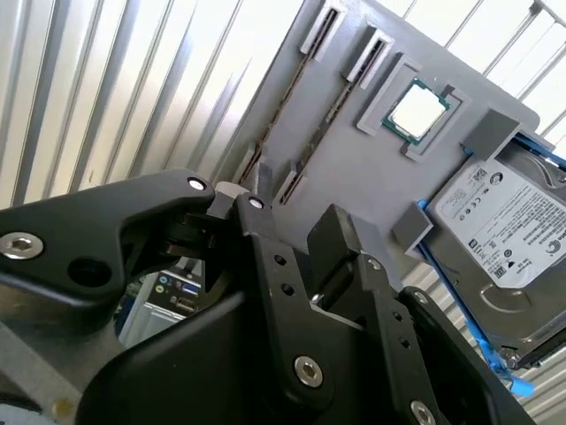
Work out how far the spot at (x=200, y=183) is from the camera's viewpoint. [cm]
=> Roughly 11.1 cm.
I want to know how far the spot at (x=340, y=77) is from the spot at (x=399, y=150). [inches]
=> Roughly 3.0 in.
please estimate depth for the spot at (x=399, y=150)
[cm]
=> Roughly 28.2 cm.
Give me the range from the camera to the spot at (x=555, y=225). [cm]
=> Roughly 19.9 cm.
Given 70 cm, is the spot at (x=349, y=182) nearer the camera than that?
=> Yes.
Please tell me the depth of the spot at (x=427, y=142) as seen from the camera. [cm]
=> Roughly 26.9 cm.
